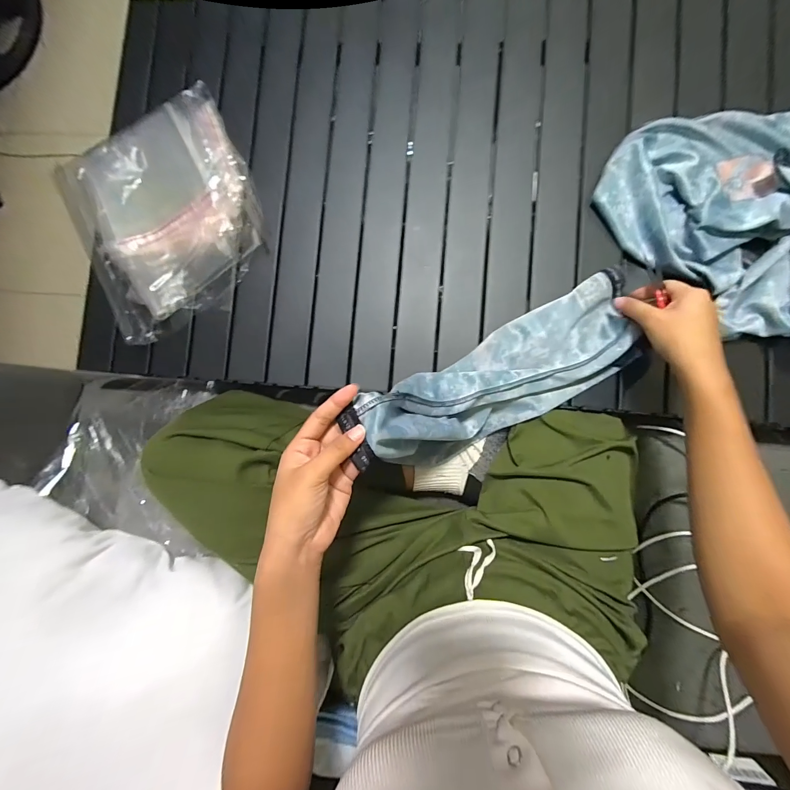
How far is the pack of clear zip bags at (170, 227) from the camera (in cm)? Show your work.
Edges: (140, 119), (228, 307)
True size ≈ 30.1 cm
Size in pixels = sqrt((228 - 140)^2 + (307 - 119)^2) = 208 px
Focal length ≈ 330 px
Depth = focal length * true size / size in pixels = 330 * 30.1 / 208 = 47.8 cm
